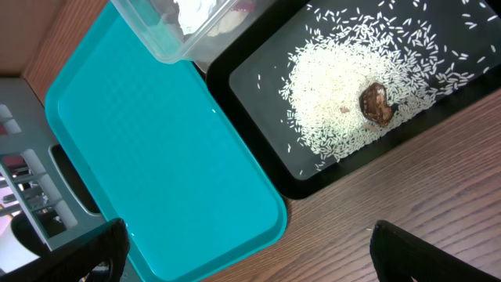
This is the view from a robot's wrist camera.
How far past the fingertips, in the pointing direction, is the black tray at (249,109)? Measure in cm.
24.1 centimeters

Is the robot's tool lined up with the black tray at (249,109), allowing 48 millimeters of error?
yep

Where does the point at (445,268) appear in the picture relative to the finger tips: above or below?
below

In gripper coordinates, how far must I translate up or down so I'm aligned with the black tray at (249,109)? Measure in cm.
2.8 centimeters down

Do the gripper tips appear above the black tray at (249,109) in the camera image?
nope

